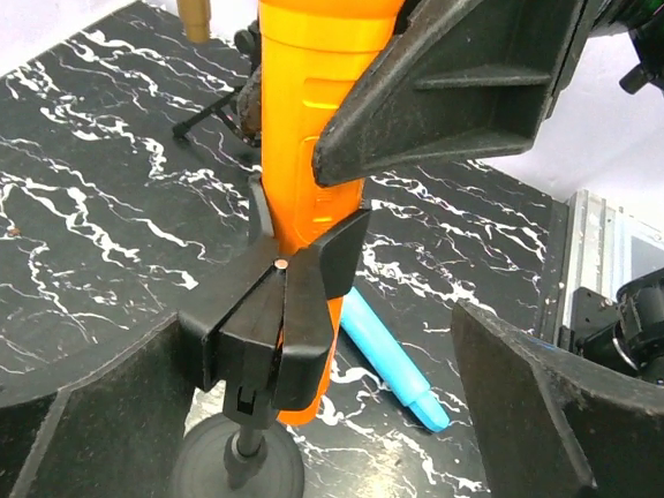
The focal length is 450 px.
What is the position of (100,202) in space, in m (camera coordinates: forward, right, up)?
(0.479, -0.246, 0.050)

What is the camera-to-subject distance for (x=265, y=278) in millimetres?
128

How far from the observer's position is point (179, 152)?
0.54m

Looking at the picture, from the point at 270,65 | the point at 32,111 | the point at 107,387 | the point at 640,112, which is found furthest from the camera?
the point at 640,112

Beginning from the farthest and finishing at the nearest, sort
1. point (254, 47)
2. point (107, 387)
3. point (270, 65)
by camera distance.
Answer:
point (254, 47), point (270, 65), point (107, 387)

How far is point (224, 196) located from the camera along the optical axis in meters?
0.52

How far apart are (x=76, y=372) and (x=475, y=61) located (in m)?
0.13

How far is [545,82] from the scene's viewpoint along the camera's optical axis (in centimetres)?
13.9

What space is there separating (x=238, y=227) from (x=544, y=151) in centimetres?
45.6

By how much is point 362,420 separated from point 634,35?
13.75 inches

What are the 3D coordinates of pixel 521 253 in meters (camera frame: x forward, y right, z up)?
(0.584, 0.247, -0.005)

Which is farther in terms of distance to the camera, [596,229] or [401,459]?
[596,229]

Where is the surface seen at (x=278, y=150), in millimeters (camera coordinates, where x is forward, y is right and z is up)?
(136, -16, 30)

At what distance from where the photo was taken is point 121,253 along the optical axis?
17.80 inches

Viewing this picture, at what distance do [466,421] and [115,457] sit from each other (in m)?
0.41

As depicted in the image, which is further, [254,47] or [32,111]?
[32,111]

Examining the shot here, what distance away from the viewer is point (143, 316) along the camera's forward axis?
0.42 meters

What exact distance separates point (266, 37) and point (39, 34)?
616 millimetres

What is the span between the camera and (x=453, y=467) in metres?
0.41

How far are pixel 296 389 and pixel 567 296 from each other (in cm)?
55.0

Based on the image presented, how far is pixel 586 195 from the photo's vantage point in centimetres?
68.0

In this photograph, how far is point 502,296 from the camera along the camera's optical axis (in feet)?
1.76

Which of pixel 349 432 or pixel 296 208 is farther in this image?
pixel 349 432
